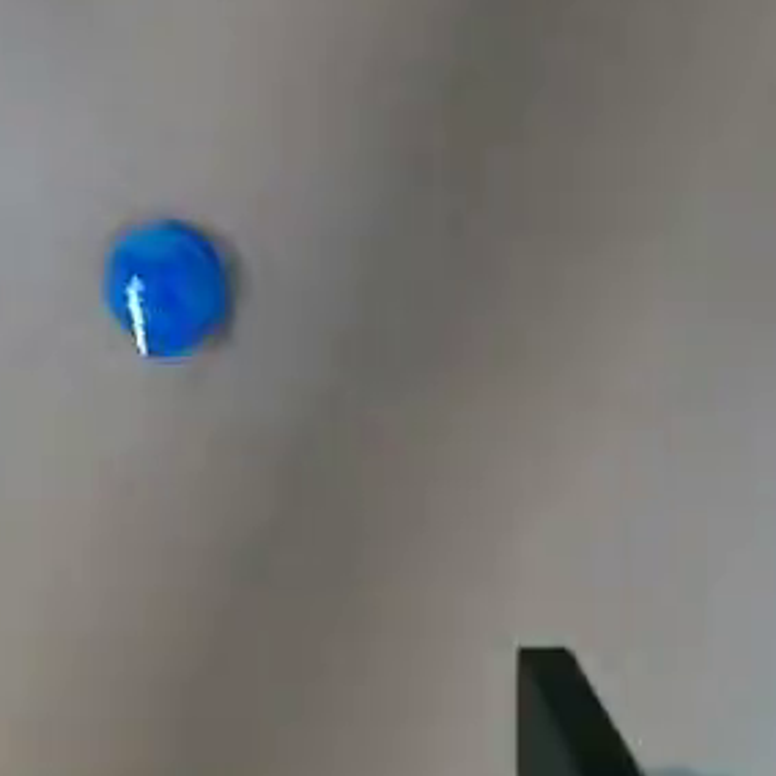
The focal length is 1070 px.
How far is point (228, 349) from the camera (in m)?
0.544
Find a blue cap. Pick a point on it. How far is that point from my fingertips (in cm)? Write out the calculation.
Where the fingertips would meet: at (214, 656), depth ≈ 15.6 cm
Blue cap: at (168, 286), depth ≈ 51.5 cm
Forward = object depth - fingertip depth = 51.5 - 15.6 = 35.9 cm
Right of the fingertips ≈ -4.2 cm
Down from the fingertips ≈ -5.4 cm
Total distance = sqrt(forward^2 + right^2 + down^2) = sqrt(35.9^2 + (-4.2)^2 + (-5.4)^2) = 36.5 cm
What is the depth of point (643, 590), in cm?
49.4
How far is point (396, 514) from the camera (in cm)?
52.6
